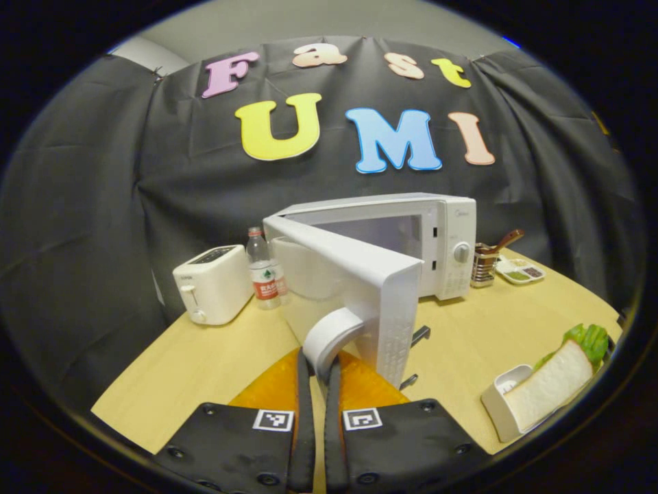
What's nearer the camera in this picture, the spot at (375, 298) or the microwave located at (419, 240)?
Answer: spot at (375, 298)
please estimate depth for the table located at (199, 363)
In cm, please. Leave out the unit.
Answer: 33.6
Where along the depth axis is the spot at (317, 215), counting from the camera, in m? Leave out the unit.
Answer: 0.407
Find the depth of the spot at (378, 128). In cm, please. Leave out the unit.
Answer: 72.5
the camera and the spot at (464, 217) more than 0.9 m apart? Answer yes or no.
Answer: No
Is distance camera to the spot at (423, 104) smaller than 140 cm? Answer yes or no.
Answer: Yes
